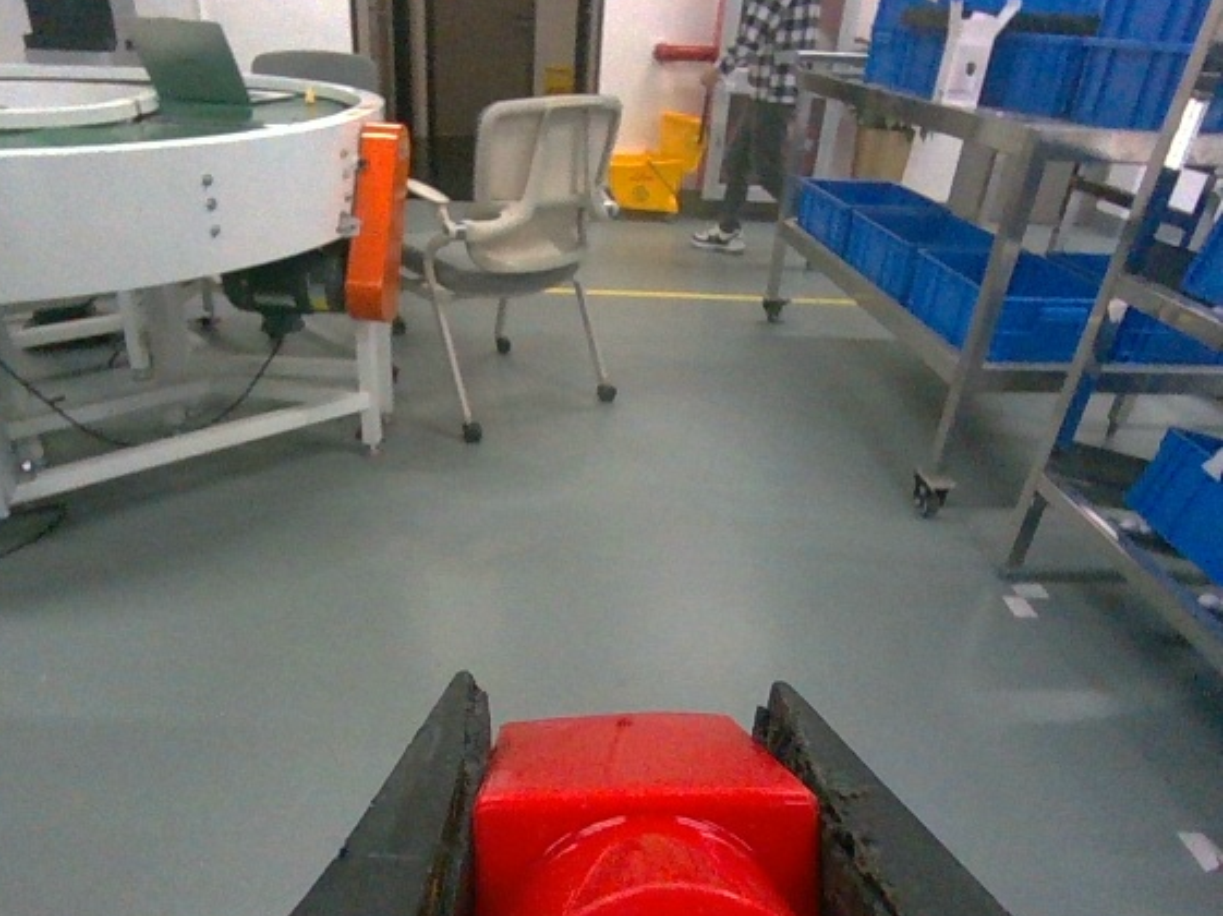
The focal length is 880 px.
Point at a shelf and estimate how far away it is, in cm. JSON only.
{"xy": [966, 367], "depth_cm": 196.6}
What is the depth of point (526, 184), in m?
2.160
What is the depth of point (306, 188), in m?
1.762
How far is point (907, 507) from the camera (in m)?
2.197
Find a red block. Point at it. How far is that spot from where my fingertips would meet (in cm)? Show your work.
Where the fingertips would meet: pixel (611, 711), depth ≈ 10.1 cm
Red block: pixel (639, 842), depth ≈ 7.2 cm
Forward = object depth − fingertip depth = 7.2 − 10.1 = -2.9 cm
Right of the fingertips ≈ 0.0 cm
Down from the fingertips ≈ 0.4 cm
Straight-line distance = √(forward² + right² + down²) = √((-2.9)² + 0.0² + 0.4²) = 2.9 cm
